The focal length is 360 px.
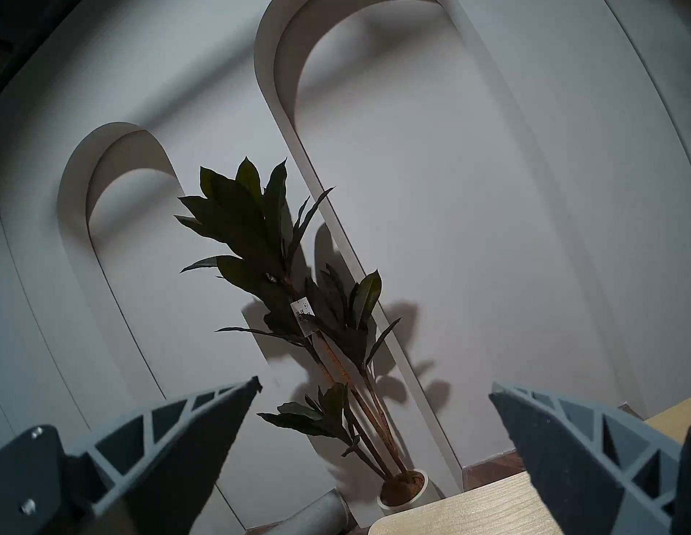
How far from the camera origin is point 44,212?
1.727 metres

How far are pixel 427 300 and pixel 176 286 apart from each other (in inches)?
48.06

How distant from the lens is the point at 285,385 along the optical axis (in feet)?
4.841

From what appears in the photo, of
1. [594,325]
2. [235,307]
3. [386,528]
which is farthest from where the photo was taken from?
[235,307]

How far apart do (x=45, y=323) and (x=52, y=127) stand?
1.055 m

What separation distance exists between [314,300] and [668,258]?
1294mm

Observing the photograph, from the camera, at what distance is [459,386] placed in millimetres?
1476

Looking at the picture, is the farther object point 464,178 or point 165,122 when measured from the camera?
point 165,122

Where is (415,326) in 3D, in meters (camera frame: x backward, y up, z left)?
(-1.503, -0.255, -0.299)

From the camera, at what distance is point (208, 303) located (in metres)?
1.719

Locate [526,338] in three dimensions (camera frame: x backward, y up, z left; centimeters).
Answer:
(-138.2, -29.5, -75.2)

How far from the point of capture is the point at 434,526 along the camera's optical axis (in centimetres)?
34.3

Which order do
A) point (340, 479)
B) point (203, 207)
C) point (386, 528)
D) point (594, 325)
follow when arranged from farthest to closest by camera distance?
point (340, 479), point (594, 325), point (203, 207), point (386, 528)

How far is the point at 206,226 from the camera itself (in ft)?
3.612

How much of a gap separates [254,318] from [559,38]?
157.9 cm

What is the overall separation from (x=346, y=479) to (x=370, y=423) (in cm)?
34.6

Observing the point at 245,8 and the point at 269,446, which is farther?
the point at 269,446

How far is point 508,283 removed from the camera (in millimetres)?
1381

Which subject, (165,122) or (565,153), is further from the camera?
(165,122)

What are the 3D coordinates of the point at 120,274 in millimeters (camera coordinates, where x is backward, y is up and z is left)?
(-1857, -29, 1204)

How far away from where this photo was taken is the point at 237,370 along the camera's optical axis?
5.637 feet

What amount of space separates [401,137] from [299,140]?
444 mm

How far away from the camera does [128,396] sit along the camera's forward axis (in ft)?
5.614
